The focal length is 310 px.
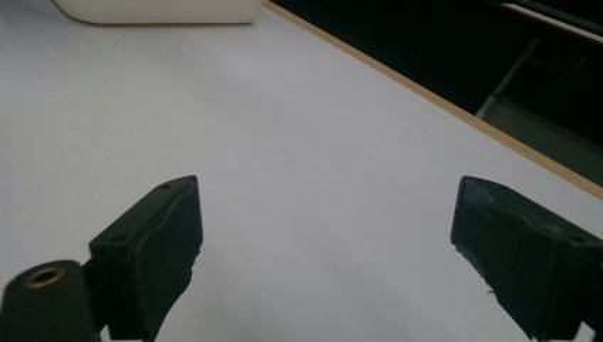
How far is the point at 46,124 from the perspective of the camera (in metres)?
0.198

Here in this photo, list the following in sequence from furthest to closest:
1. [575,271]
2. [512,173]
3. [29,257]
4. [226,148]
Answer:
[512,173]
[226,148]
[29,257]
[575,271]

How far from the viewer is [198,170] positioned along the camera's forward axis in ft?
0.667

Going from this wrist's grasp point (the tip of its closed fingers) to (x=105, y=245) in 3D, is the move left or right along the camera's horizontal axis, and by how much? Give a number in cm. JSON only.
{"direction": "left", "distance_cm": 4.7}

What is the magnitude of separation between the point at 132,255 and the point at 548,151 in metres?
1.814

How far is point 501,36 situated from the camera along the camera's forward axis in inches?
52.12

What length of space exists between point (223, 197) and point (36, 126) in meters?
0.129

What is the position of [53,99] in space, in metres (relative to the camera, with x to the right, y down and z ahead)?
(-0.176, -0.051, 0.218)

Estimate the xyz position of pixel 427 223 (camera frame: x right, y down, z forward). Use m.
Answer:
(0.092, 0.038, 0.223)

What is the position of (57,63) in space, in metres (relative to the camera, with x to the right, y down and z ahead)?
(-0.199, -0.088, 0.252)

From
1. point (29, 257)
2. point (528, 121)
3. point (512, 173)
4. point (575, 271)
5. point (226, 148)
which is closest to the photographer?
point (575, 271)

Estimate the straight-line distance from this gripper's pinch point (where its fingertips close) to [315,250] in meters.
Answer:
0.078

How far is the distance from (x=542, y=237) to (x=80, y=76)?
1.001 ft

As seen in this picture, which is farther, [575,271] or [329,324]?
[329,324]

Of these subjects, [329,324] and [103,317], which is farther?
[329,324]

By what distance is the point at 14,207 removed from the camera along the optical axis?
0.152 m

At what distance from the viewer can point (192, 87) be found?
0.277 m

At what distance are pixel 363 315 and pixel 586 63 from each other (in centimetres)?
169.8

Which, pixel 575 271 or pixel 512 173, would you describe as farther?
pixel 512 173

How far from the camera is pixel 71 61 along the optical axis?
0.850 ft

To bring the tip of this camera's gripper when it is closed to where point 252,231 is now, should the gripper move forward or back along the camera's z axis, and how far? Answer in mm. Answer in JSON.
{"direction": "forward", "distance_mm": 66}

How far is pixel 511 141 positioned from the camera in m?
0.419

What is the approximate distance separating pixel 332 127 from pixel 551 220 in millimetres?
227

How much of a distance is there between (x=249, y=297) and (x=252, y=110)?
0.561 ft

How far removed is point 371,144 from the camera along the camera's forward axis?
285mm

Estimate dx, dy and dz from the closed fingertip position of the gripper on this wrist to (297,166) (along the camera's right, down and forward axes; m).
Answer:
(-0.011, -0.010, 0.121)

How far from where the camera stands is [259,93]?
301 millimetres
